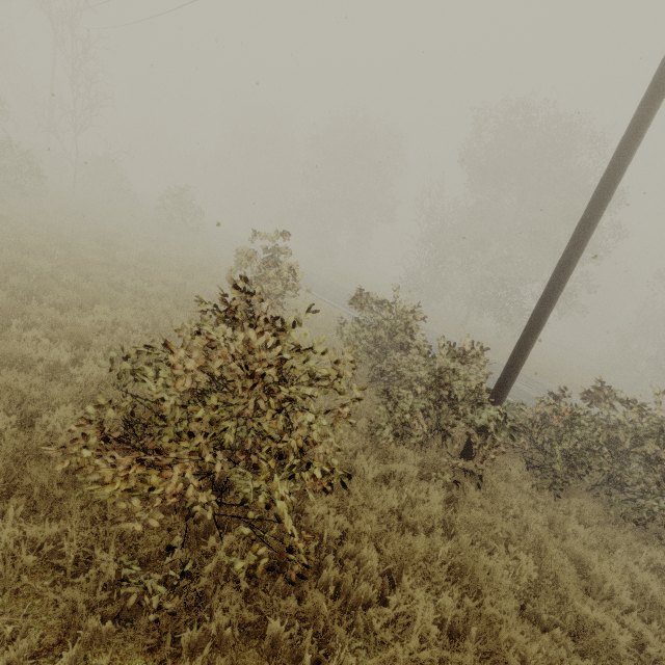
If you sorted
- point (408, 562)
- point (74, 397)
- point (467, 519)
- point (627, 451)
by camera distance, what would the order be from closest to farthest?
point (408, 562), point (74, 397), point (467, 519), point (627, 451)

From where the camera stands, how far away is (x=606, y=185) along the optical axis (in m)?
4.93

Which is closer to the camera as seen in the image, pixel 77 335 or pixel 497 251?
pixel 77 335

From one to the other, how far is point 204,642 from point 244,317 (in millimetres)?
2998

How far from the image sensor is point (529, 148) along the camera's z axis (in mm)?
20844

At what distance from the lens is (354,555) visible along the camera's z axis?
4.18 m

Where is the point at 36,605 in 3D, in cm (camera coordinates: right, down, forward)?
(-255, 236, 287)

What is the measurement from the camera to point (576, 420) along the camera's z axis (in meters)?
7.06

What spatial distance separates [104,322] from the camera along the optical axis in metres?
7.28

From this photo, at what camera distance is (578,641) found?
414 centimetres

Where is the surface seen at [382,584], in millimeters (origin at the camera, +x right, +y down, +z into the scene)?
(601, 3005, 3965)

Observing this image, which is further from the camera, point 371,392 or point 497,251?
point 497,251

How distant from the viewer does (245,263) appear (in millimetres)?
7793

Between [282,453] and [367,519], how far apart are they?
227 centimetres

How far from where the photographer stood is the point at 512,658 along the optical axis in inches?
131

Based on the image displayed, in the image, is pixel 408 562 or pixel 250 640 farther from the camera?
pixel 408 562

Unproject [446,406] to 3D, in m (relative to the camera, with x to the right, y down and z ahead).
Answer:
(2.37, 1.54, 6.91)

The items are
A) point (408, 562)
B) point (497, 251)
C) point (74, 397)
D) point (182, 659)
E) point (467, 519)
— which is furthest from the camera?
point (497, 251)

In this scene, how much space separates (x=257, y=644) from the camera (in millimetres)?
3152

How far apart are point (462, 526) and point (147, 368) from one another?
5.16m
